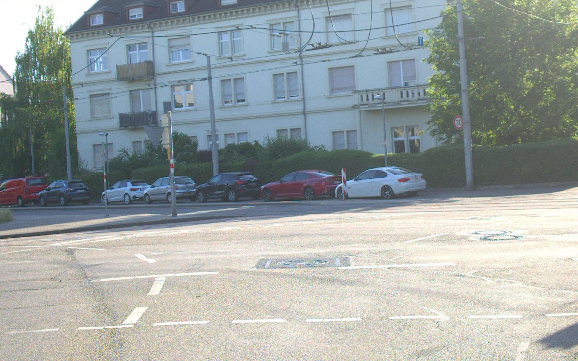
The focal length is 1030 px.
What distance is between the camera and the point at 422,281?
11924 mm

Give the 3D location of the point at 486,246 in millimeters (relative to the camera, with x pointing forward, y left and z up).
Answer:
(15774, -3049, -1060)

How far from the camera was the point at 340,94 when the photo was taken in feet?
232

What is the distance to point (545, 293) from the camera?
10.8 meters

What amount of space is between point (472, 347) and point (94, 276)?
702cm

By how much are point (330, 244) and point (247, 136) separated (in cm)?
5790

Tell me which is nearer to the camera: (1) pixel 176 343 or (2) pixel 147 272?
(1) pixel 176 343

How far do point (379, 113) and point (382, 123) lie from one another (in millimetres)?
710

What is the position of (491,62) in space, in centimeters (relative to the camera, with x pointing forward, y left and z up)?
(4768, -944, 526)

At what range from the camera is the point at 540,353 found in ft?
25.6

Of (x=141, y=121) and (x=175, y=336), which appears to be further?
(x=141, y=121)

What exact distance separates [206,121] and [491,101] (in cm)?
3223

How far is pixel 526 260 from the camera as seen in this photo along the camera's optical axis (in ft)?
45.1

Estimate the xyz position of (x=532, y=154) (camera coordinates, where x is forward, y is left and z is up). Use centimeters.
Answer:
(4343, -1035, 95)

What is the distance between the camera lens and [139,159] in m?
69.3

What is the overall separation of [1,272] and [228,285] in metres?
4.51

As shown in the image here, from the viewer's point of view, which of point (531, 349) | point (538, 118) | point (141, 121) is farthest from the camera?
point (141, 121)

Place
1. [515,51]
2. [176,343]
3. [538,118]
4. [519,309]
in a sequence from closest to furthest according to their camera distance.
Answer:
[176,343] → [519,309] → [515,51] → [538,118]

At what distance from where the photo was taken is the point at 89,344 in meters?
8.68

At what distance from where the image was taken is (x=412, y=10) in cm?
6791

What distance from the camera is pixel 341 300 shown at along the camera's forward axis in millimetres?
10674

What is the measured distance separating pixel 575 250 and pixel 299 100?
57.9 m

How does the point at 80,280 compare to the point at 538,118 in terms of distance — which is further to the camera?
the point at 538,118
